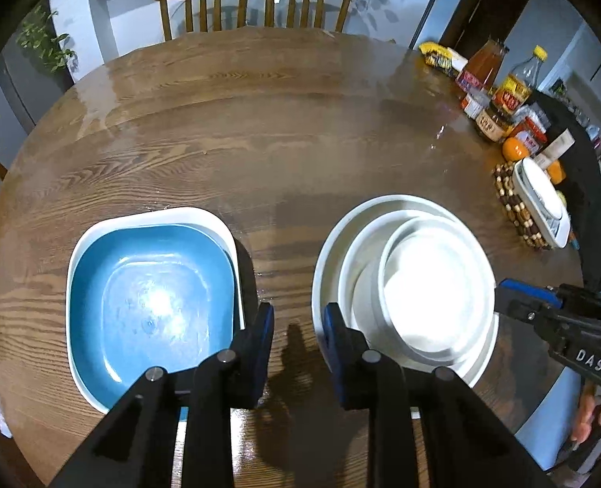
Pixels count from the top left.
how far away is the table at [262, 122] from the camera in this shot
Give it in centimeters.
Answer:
From the lens, the table at [262, 122] is about 23.9 cm away.
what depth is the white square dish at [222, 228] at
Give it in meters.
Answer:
The depth of the white square dish at [222, 228] is 0.157 m.
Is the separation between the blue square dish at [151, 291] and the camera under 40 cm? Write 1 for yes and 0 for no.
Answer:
1
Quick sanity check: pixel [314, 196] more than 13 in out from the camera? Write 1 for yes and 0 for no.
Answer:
0
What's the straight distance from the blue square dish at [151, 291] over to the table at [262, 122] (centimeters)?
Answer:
distance from the blue square dish at [151, 291] to the table at [262, 122] is roughly 20.1 cm
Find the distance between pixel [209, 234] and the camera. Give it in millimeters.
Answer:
Relative to the camera, pixel [209, 234] sits at a depth of 158 mm.
